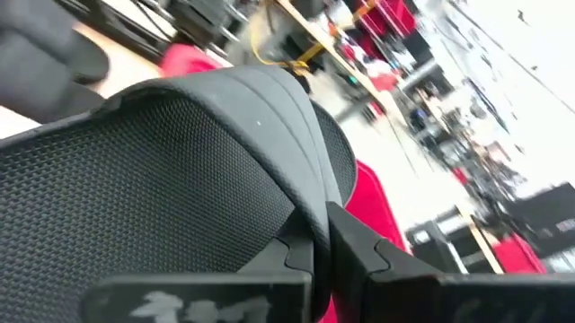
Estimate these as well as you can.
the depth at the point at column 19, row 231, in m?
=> 0.094 metres
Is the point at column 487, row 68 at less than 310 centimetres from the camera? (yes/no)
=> no
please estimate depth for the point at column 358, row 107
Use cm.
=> 293.6 centimetres
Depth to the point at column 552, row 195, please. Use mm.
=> 3050 millimetres
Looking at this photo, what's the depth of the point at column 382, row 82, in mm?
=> 2609 millimetres
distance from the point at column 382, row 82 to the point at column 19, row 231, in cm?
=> 278.1 centimetres
